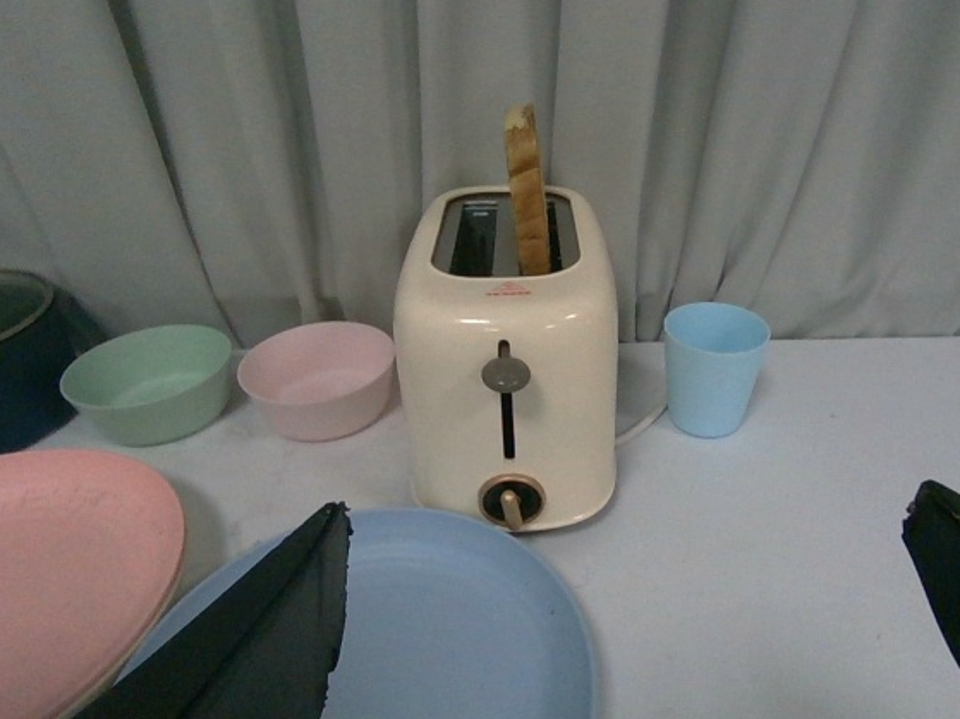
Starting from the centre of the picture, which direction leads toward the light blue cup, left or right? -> right
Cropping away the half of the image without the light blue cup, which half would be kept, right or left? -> right
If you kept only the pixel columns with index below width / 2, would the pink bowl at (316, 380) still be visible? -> yes
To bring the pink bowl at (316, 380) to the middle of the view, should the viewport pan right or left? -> left
